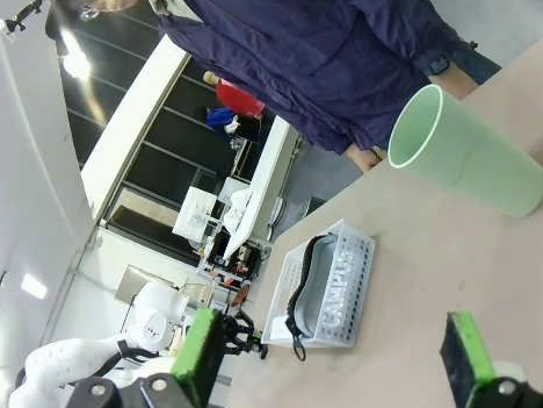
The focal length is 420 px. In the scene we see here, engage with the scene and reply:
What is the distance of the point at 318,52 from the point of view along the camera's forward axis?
2.365 feet

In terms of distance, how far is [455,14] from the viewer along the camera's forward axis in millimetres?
2599

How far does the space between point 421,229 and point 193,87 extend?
5.55 meters

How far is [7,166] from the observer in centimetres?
292.8

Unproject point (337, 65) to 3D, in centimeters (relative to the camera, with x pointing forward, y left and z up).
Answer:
(73.7, -11.9, 25.5)

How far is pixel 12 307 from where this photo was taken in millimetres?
3542

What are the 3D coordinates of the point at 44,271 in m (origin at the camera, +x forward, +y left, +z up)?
(4.344, 2.648, -0.790)

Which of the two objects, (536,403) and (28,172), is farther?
(28,172)

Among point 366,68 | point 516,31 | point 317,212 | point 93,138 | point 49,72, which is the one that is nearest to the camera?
point 366,68

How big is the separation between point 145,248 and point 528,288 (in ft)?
19.03

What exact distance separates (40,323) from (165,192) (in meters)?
2.46

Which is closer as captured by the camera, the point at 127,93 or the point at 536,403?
the point at 536,403

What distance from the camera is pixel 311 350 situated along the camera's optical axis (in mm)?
795

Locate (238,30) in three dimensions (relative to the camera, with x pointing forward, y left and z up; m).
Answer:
(0.734, 0.066, 0.321)

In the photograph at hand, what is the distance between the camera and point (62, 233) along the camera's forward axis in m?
4.70

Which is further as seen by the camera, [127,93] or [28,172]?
[127,93]

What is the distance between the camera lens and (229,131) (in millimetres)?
5763

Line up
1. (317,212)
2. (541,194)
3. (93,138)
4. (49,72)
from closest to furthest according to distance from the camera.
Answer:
(541,194), (317,212), (49,72), (93,138)

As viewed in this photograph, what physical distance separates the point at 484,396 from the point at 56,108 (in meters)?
4.13

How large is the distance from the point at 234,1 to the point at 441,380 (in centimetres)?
67.0

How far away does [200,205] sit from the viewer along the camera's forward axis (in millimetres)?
5066

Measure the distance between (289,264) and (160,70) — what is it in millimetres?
5236

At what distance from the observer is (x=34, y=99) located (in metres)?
3.04
